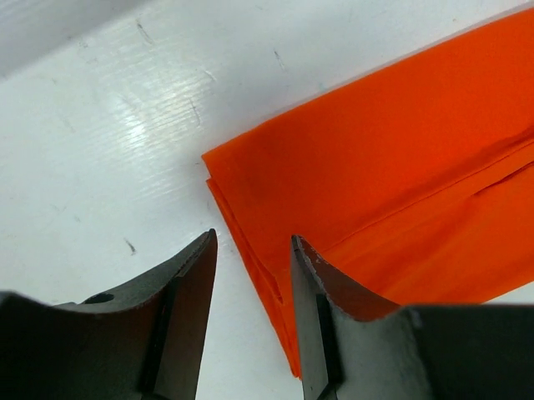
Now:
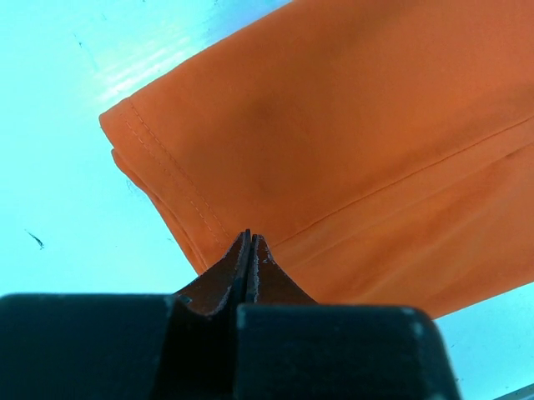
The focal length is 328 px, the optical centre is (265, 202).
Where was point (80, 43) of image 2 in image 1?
[193, 107]
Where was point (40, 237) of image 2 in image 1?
[134, 245]
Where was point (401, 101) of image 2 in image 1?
[403, 155]
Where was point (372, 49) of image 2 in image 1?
[385, 121]
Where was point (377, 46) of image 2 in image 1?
[388, 119]
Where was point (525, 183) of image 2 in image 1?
[489, 216]
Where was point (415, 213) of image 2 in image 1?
[414, 236]
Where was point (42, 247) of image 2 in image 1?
[133, 253]
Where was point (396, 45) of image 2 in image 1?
[400, 119]
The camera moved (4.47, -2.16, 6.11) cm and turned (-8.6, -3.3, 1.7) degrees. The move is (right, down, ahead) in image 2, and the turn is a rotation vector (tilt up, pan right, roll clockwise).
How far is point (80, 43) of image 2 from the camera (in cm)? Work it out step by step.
Match in image 1: (193, 107)
Lens distortion: small
Corrected for the turn = (193, 107) rotated by (8.6, 3.3, -1.7) degrees = (205, 54)
Shift in x = 205 − 80 = 125 px
Pixels from centre = 205 − 265 = -60 px
Depth = (focal length × move right − pixels from centre × move ahead) ÷ shift = (328 × 4.47 − (-60) × 6.11) ÷ 125 = (1466.16 − (-366.6)) ÷ 125 = 1832.76 ÷ 125 = 14.7 cm
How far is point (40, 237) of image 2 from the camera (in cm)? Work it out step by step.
Match in image 1: (134, 245)
Lens distortion: small
Corrected for the turn = (134, 245) rotated by (8.6, 3.3, -1.7) degrees = (157, 199)
Shift in x = 157 − 40 = 117 px
Pixels from centre = 157 − 265 = -108 px
Depth = (focal length × move right − pixels from centre × move ahead) ÷ shift = (328 × 4.47 − (-108) × 6.11) ÷ 117 = (1466.16 − (-659.88)) ÷ 117 = 2126.04 ÷ 117 = 18.2 cm
